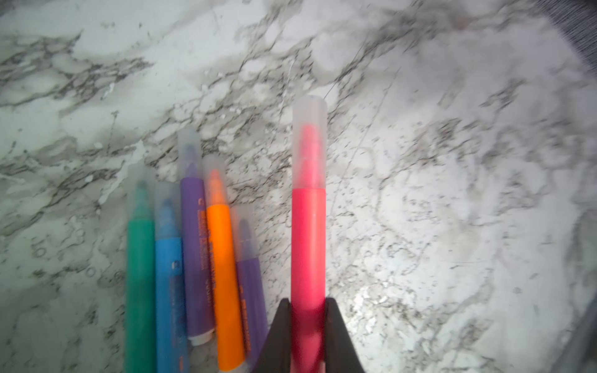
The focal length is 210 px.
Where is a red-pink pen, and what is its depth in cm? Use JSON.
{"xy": [309, 176], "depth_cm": 8.5}
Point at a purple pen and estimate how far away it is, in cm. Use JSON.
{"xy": [196, 246], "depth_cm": 13.5}
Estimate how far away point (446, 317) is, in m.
0.170
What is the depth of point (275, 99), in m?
0.189
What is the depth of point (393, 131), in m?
0.208
